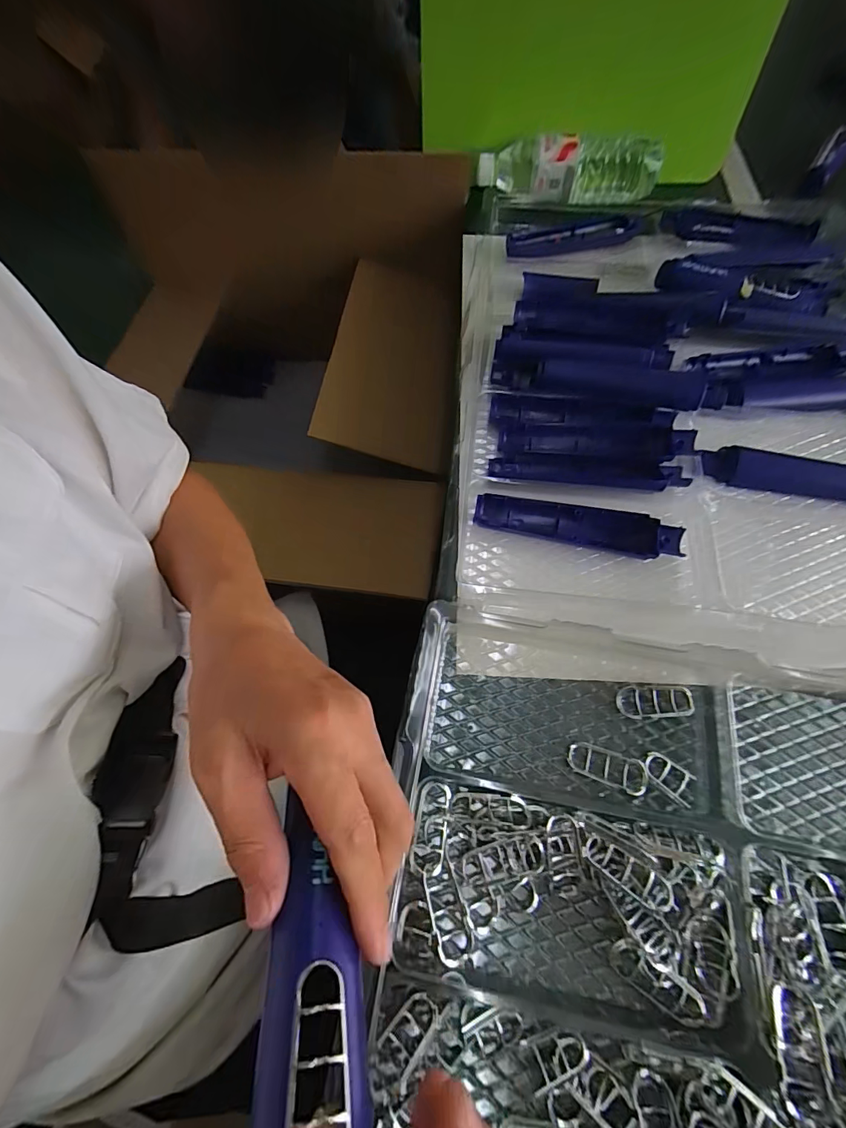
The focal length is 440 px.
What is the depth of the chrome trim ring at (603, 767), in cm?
30.2
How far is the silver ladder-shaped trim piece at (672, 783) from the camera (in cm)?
30.0
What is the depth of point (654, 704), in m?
0.314
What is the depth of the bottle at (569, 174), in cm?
58.3
